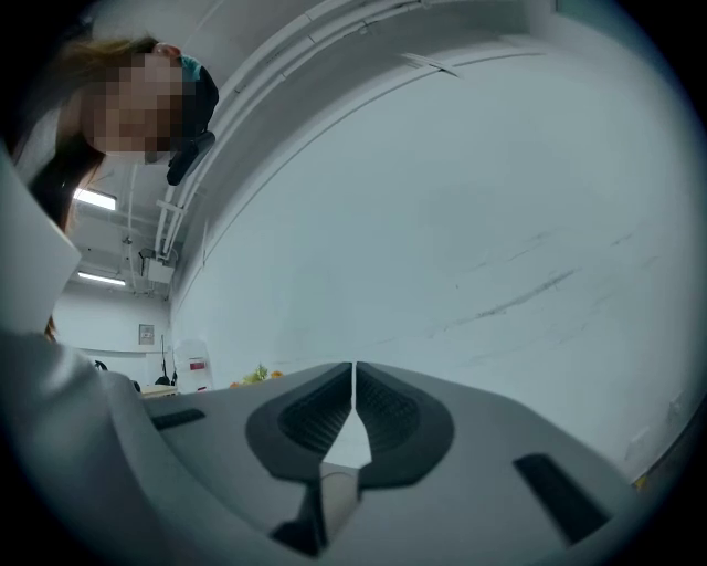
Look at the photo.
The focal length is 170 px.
Would you say the surface at column 488, row 318 is behind the surface at column 254, row 363, depth-wise, from the camera's view?
Answer:
No
How far away from the viewer does the surface at column 325, row 249 sit?
Answer:
About 0.575 m
What's the range from the camera to the surface at column 473, row 166?
Answer:
About 0.363 m
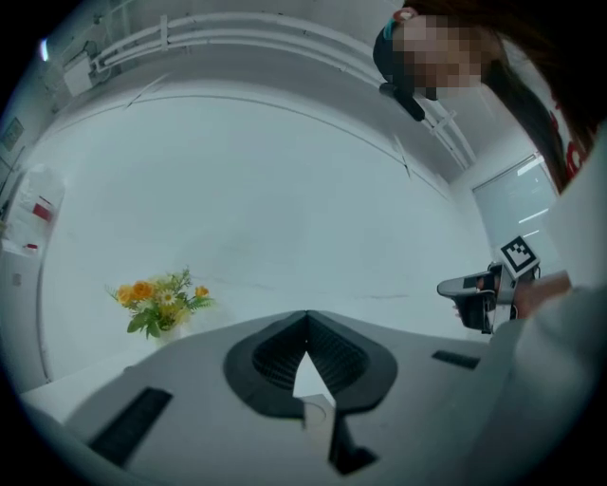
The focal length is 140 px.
Would you say the surface at column 355, row 268 is behind the surface at column 429, row 272, depth-wise, from the camera's view?
Answer:
No
How far away from the viewer does the surface at column 366, row 212 sit?
Answer:
About 0.671 m
What's the range from the camera to the surface at column 198, row 176?
Answer:
About 0.454 m
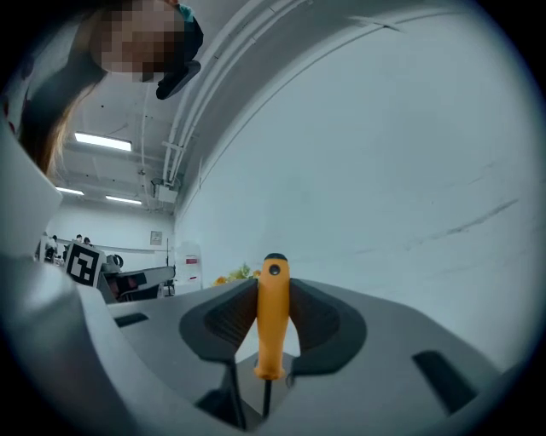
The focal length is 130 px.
Would you say the surface at column 353, row 117 is behind the surface at column 185, row 142, depth-wise, from the camera's view?
Answer:
No
How far away from the viewer does the surface at column 216, row 120 sit?
Answer:
About 1.799 m
What's the range from the camera to the surface at column 275, row 142?
Answer:
About 0.629 m
